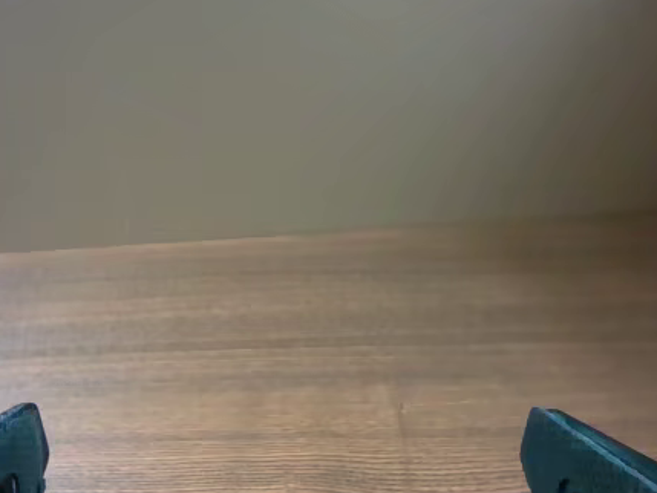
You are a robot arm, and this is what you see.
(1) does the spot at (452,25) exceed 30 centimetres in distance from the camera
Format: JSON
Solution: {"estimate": true}
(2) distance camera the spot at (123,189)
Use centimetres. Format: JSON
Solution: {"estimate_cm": 58.5}
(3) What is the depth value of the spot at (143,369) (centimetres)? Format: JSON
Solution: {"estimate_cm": 39.9}
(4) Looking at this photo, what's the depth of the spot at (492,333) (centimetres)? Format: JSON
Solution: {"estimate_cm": 43.0}
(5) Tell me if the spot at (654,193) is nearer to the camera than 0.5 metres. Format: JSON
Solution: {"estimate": false}
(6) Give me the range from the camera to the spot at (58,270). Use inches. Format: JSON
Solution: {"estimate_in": 22.3}
